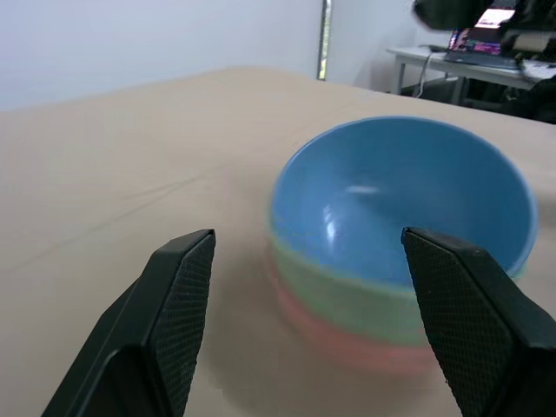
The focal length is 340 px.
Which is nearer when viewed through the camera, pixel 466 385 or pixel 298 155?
pixel 466 385

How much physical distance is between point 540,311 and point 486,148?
15.9 centimetres

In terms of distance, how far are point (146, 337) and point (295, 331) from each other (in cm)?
14.5

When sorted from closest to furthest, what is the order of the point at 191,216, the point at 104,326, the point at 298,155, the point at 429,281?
the point at 104,326, the point at 429,281, the point at 298,155, the point at 191,216

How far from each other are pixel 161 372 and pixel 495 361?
0.195 ft

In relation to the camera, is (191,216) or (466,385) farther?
(191,216)

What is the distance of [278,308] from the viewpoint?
205mm

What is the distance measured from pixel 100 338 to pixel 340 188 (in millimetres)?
192

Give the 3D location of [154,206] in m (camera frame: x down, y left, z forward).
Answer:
(-0.003, 0.115, 0.318)

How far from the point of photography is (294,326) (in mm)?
194

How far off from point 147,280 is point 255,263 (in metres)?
0.170

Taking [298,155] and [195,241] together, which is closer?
[195,241]

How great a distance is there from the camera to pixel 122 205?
1.050 ft

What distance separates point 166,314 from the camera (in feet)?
0.209

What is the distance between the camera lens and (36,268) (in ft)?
0.814

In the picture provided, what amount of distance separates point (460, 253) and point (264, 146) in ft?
1.225

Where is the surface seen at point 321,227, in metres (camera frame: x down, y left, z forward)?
(0.011, -0.028, 0.224)

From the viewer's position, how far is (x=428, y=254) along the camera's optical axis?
8.7cm

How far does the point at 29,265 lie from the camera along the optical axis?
0.819 ft

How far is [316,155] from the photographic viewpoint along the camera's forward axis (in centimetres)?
22.1

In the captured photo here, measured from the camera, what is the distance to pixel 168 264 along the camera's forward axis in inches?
2.91

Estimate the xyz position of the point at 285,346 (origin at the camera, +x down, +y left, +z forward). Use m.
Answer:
(0.074, -0.004, 0.185)

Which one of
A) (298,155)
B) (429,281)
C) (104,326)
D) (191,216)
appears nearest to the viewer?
(104,326)
